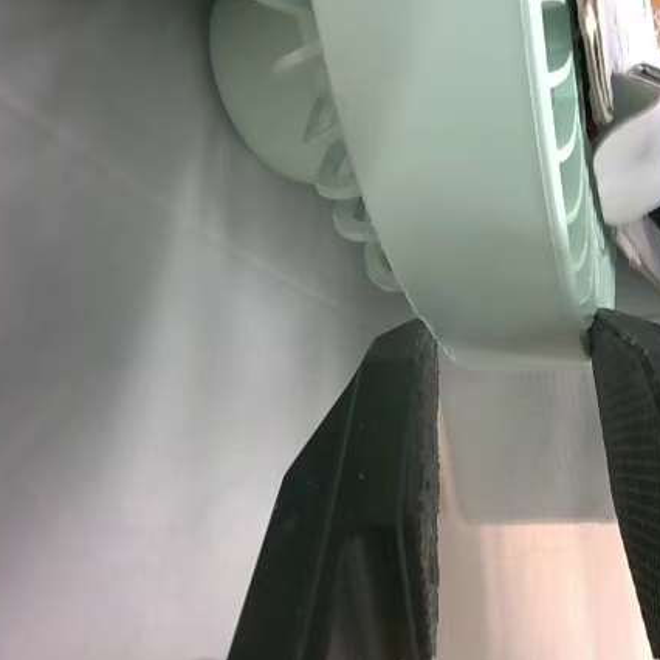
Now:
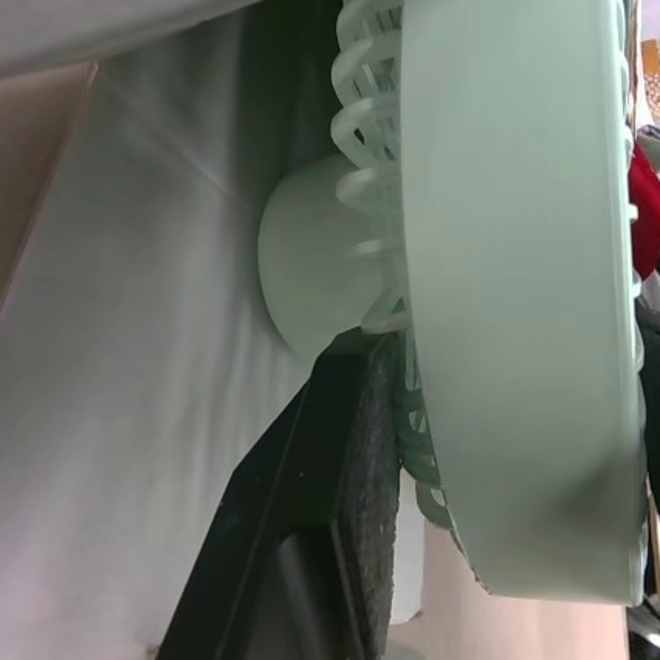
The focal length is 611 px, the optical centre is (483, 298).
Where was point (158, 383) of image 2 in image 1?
[39, 438]
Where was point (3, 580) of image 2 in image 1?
out of view
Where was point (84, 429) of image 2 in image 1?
out of view
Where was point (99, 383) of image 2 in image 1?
out of view
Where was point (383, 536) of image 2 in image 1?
on the gripper
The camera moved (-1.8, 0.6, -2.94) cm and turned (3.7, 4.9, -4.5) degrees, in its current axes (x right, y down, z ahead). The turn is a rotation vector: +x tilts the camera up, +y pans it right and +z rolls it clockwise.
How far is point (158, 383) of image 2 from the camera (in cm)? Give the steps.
In image 1: (39, 438)
Lens distortion: too large to triangulate
Estimated depth ~ 11.9 cm
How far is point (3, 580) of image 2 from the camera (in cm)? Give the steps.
In image 1: out of view, so can't triangulate
Estimated depth ~ 8.9 cm
